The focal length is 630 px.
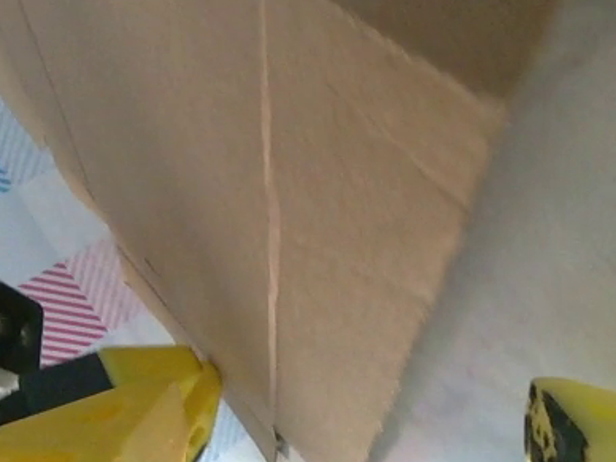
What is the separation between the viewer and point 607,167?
7.4 centimetres

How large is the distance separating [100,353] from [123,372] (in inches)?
0.47

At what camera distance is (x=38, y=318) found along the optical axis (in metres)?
0.332

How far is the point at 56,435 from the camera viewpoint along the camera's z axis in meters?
0.078

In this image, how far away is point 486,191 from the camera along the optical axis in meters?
0.093

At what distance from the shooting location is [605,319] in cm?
8.9

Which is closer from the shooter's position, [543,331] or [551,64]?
[551,64]

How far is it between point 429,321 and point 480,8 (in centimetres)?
7.5

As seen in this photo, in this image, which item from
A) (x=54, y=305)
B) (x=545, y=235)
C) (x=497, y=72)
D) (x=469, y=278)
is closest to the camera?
(x=497, y=72)

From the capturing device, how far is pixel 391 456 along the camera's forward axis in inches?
7.41

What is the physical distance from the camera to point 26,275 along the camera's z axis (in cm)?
63.1

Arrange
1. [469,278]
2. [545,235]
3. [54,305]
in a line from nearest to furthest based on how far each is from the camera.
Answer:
[545,235] → [469,278] → [54,305]

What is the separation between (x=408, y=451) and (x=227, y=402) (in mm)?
165

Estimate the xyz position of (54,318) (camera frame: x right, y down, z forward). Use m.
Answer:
(-0.248, 0.085, 0.636)

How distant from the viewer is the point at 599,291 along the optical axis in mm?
87

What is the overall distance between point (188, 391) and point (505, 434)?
0.174 metres

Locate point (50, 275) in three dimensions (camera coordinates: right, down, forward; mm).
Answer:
(-256, 43, 640)

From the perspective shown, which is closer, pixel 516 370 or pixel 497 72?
pixel 497 72

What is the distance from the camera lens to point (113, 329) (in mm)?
574

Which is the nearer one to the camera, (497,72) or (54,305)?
(497,72)

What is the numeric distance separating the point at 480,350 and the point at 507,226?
0.113 feet

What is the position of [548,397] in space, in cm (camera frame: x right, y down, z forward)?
(3.2, 2.2, 8.3)
